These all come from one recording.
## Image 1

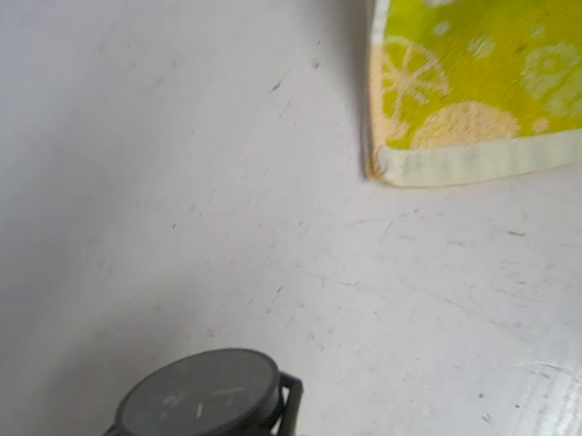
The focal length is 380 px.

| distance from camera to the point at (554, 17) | 7.4 inches |
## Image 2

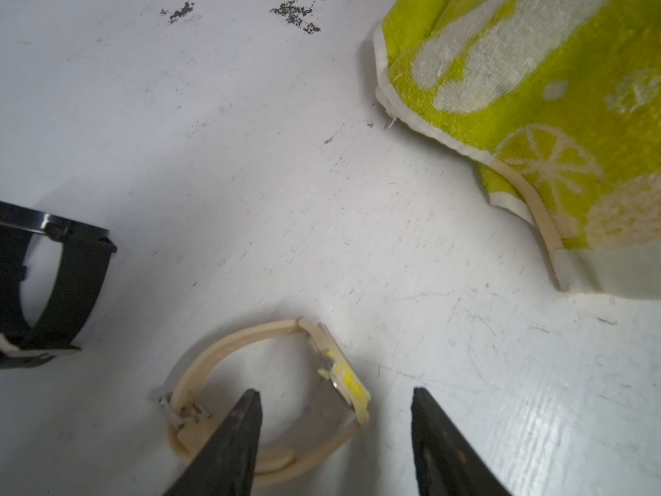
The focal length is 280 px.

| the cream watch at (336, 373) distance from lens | 3.5 inches |
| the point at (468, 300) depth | 5.1 inches |
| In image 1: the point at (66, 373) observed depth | 8.0 inches |
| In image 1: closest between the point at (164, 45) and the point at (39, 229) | The point at (39, 229) |
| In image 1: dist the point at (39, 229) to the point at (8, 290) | 1.5 inches |
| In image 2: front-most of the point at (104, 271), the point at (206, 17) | The point at (104, 271) |
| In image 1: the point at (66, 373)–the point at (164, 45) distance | 8.1 inches |
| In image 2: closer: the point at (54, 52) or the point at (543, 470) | The point at (543, 470) |
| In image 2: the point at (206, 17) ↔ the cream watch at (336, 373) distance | 10.5 inches |
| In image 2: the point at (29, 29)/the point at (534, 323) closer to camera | The point at (534, 323) |
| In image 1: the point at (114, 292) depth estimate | 8.5 inches |
